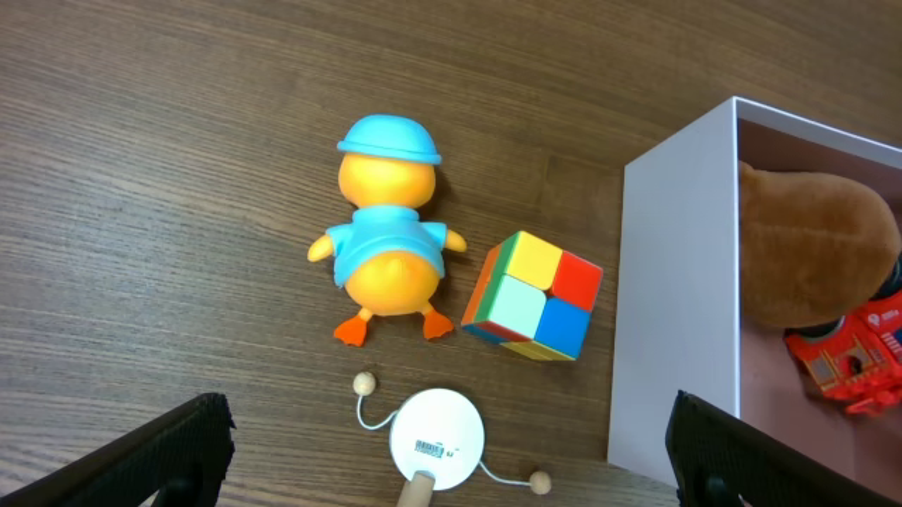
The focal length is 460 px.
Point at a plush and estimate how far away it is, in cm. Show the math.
Position in the image: (819, 230)
Edge pixels: (820, 173), (820, 323)
Size in the image = 323 - 173 = 150 px
True size ~ 8.6 cm
Distance from the camera = focal length * true size / size in the image = 460 * 8.6 / 150 = 26.4 cm
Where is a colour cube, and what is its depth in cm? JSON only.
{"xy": [530, 304], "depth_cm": 22.1}
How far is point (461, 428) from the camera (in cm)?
24.1
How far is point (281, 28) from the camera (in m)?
0.275
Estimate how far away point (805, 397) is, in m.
0.309
